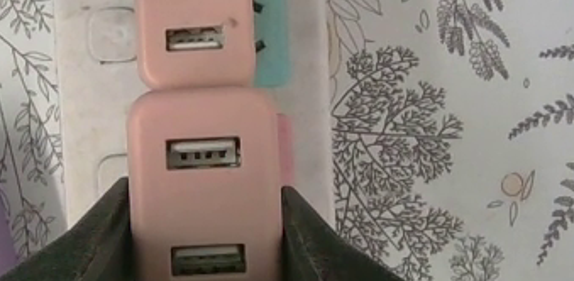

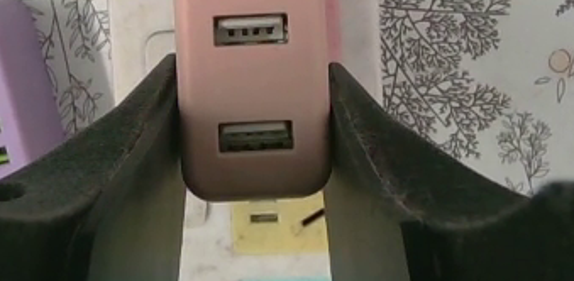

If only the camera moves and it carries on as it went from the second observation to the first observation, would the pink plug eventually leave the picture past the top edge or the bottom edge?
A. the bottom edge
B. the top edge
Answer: A
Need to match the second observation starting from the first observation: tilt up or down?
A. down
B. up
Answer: A
